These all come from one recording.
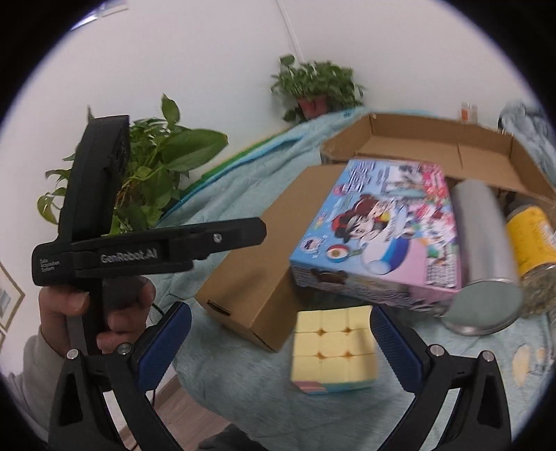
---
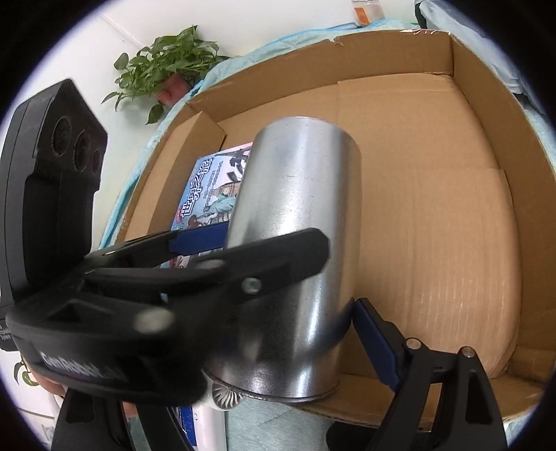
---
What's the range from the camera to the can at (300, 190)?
Roughly 4 inches
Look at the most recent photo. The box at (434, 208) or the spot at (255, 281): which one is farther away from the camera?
The box at (434, 208)
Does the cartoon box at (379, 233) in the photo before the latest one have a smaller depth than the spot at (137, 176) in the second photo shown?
Yes
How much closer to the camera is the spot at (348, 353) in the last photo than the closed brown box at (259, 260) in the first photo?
3 inches
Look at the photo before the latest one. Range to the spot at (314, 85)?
Roughly 29 inches
